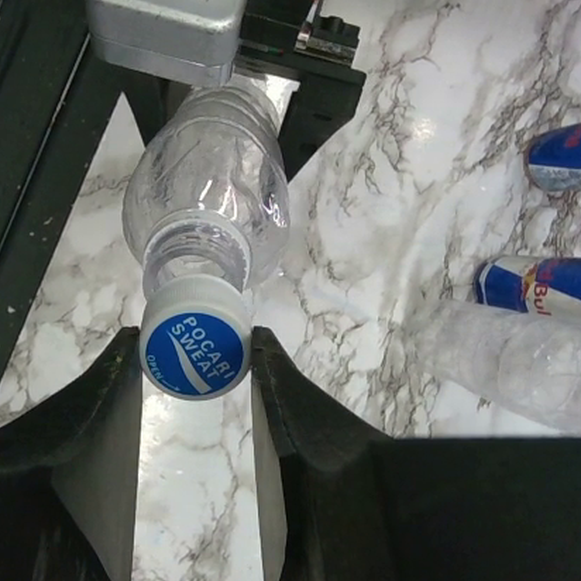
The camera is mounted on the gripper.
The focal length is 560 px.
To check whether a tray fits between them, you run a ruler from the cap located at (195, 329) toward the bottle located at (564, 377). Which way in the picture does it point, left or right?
Right.
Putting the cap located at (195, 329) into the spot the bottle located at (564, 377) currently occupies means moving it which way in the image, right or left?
Right.
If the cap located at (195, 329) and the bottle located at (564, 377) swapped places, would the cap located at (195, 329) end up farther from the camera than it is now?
Yes.
